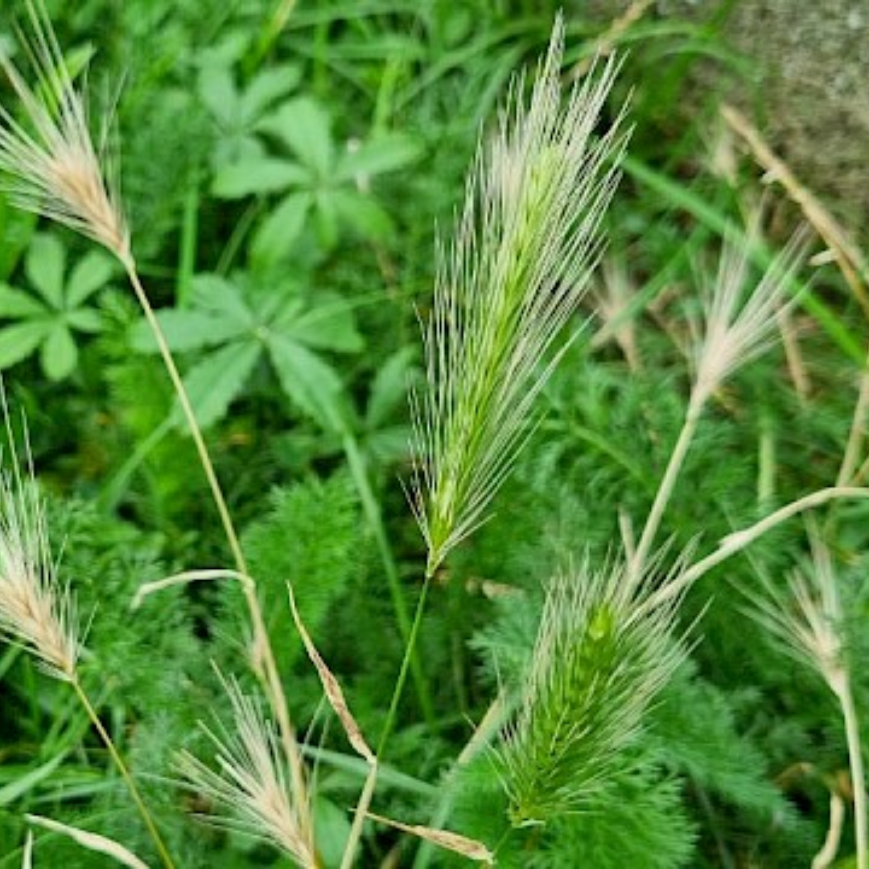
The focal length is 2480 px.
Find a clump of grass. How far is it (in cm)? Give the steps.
Pixel: (508, 293)
Endpoints: (426, 573), (561, 27)
Span in pixels = √((561 - 426)² + (573 - 27)²) = 562 px
Real span ≈ 9.1 cm
Depth = focal length × real span / span in pixels = 2480 × 9.1 / 562 = 40.2 cm
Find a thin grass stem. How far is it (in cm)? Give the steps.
Pixel: (220, 508)
Endpoints: (124, 252), (298, 763)
Span in pixels = √((298 - 124)² + (763 - 252)²) = 540 px
Real span ≈ 9.6 cm
Depth = focal length × real span / span in pixels = 2480 × 9.6 / 540 = 44.1 cm
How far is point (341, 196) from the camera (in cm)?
59.5
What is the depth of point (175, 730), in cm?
50.2
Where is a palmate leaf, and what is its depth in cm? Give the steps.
Pixel: (261, 341)
Endpoints: (138, 324), (360, 348)
Span in pixels = √((360 - 138)² + (348 - 324)²) = 223 px
Real span ≈ 5.2 cm
Depth = focal length × real span / span in pixels = 2480 × 5.2 / 223 = 57.8 cm
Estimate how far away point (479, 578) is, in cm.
53.7
